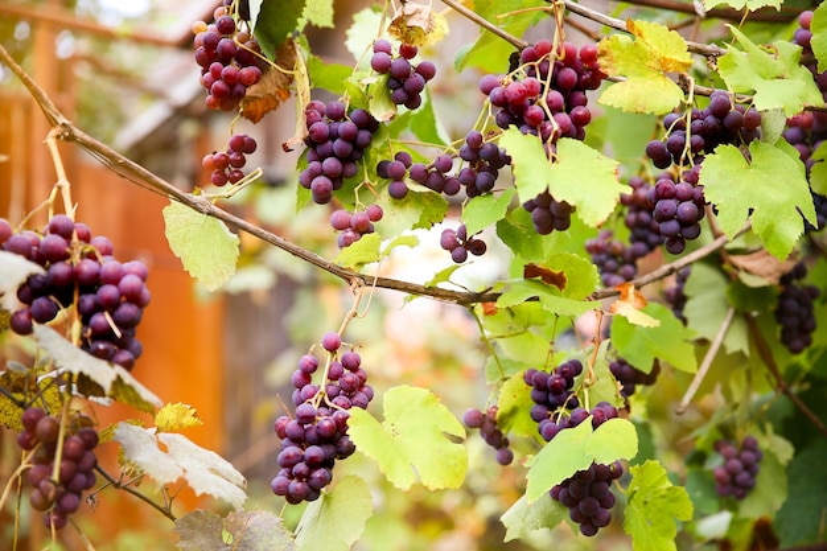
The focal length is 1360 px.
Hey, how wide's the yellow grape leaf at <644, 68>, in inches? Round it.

3 in

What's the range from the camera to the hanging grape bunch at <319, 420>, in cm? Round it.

108 cm

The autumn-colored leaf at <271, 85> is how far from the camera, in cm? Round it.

120 cm

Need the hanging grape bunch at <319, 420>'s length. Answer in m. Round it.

0.14 m

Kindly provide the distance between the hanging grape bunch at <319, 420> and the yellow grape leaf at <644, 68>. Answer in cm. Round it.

40 cm

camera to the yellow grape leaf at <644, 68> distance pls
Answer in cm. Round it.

114 cm

